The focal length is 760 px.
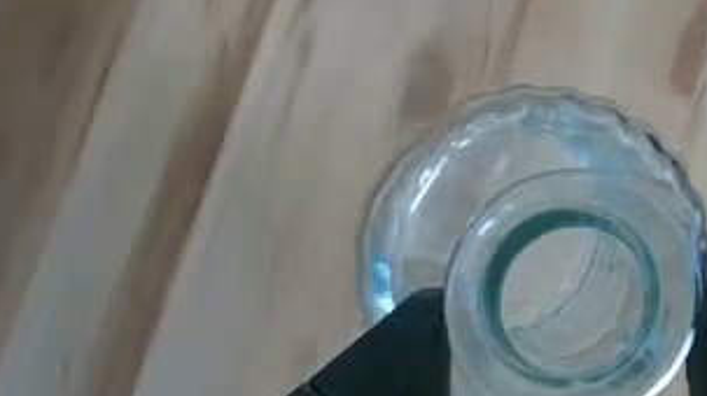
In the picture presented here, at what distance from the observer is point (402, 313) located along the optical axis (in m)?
0.096

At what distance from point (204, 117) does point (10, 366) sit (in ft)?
0.349

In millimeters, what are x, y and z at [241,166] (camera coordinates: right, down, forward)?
(-39, -12, 293)

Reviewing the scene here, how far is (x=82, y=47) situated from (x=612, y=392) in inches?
9.62

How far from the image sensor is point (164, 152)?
0.291 meters

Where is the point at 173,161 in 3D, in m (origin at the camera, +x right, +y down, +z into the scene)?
(-0.063, -0.013, 0.291)

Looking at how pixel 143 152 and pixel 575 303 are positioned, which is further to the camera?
pixel 143 152

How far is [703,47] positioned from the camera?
309 mm

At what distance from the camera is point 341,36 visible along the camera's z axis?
29.7 centimetres

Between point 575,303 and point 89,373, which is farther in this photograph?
point 89,373

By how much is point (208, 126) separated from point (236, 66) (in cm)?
2.5

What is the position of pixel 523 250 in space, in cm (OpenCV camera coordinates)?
(2.4, 0.7, 10.4)

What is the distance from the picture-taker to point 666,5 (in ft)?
1.013

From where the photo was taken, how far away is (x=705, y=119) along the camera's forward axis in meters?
0.308

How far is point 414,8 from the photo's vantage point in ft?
0.985

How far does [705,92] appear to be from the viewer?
308 mm

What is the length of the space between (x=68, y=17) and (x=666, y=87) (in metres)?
0.233

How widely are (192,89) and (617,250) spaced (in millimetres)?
218

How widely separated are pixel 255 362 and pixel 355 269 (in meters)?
0.049

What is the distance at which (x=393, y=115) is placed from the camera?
0.297m

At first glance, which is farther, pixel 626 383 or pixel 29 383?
pixel 29 383
